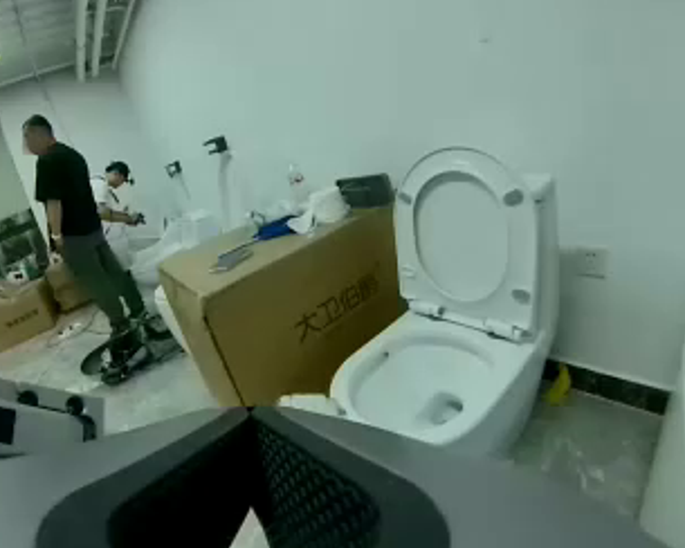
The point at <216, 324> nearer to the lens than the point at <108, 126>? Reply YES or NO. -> YES
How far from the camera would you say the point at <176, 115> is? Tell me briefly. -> The camera is 7.8 feet from the point at <176, 115>.
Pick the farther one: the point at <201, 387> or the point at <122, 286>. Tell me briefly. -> The point at <122, 286> sits farther back.
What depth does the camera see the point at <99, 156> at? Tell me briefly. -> I'd estimate 10.6 feet.
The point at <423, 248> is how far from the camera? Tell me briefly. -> About 2.9 feet from the camera.
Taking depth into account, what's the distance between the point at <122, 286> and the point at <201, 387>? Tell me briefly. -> roughly 4.2 feet
